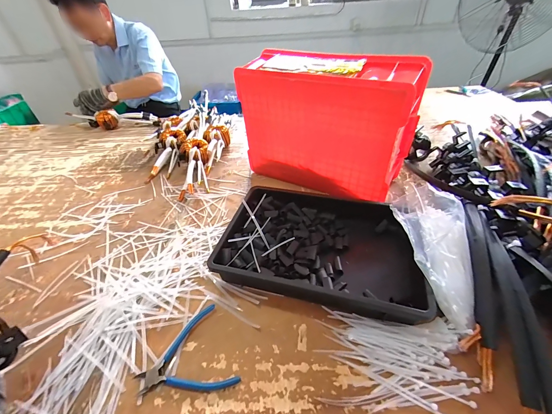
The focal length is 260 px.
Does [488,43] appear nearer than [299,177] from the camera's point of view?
No

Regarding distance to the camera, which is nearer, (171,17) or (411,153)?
(411,153)

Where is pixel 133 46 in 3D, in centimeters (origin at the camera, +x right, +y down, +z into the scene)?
(-65.2, -73.6, 116.9)

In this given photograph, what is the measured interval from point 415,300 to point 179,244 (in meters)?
0.471

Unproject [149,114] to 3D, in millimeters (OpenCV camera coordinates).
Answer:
(-521, -381, 1058)

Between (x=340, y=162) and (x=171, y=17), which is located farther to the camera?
(x=171, y=17)

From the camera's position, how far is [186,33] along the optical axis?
2241 mm

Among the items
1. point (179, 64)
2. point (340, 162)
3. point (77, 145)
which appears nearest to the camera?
point (340, 162)

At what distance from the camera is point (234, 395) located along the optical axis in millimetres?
359

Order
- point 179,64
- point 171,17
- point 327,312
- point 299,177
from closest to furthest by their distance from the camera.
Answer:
1. point 327,312
2. point 299,177
3. point 171,17
4. point 179,64

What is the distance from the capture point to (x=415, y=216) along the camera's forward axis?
40.8 centimetres

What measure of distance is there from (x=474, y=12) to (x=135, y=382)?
8.061ft

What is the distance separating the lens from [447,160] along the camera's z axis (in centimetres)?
67.4

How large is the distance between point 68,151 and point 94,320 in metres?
0.815

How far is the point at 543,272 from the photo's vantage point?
0.379 meters

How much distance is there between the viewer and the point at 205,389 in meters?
0.364

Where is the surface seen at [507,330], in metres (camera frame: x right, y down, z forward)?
(0.325, 0.173, 0.360)

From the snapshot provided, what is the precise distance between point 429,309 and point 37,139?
57.59 inches

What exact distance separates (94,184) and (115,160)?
136mm

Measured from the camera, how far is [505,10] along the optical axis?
5.113 feet

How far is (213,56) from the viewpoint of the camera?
243.0cm

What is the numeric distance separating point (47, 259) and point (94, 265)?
0.123 meters

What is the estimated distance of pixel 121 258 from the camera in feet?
1.799
